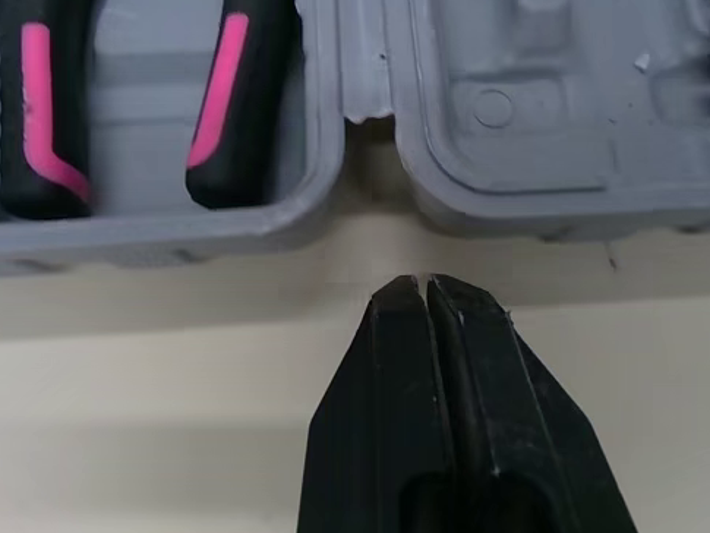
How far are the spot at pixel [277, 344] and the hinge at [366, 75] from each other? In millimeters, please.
49 mm
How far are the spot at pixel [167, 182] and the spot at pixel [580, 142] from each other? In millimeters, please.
76 mm
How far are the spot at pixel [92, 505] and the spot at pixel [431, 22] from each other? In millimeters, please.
100 mm
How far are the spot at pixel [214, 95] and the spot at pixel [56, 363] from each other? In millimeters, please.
55 mm
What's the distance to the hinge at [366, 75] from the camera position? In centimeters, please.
9.6 cm
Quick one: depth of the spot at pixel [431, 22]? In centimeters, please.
9.7 cm
